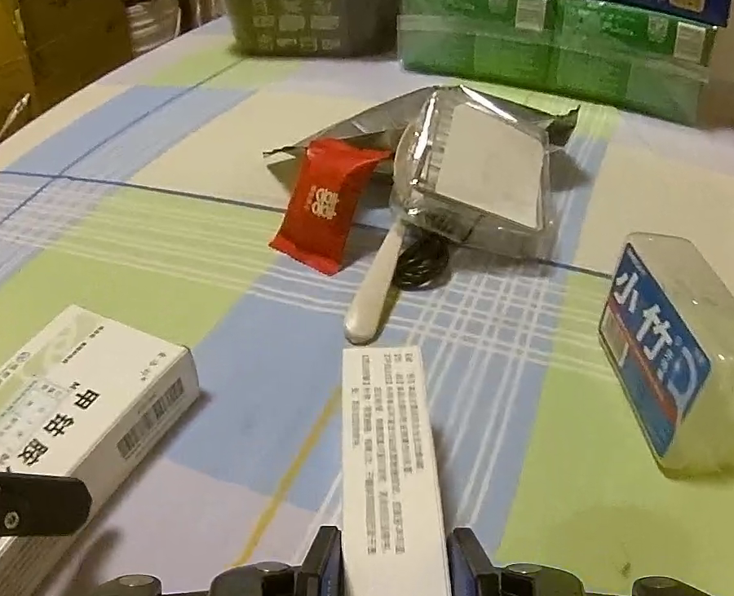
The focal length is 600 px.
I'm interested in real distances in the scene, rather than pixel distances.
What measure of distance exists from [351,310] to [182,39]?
554 mm

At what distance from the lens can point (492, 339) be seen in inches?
10.11

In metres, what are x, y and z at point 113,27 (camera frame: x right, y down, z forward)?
(-0.586, -0.651, 1.246)

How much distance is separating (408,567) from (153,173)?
349 mm

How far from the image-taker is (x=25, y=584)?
0.16 m

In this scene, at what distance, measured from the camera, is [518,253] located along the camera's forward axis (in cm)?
29.9

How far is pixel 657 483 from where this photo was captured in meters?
0.20

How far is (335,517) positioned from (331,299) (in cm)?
11.6

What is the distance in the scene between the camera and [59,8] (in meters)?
1.04

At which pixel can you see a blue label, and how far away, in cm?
[675, 355], 18.9 cm

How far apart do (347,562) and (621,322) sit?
6.35 inches

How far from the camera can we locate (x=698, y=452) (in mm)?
189

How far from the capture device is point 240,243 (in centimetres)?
32.2

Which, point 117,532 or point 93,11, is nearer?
point 117,532

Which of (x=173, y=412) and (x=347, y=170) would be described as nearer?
(x=173, y=412)

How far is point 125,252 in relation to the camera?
1.057 feet

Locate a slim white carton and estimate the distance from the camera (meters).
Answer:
(398, 501), 0.128 meters

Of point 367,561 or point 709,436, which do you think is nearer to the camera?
point 367,561

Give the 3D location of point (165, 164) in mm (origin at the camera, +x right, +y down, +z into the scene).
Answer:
(-138, -96, 403)
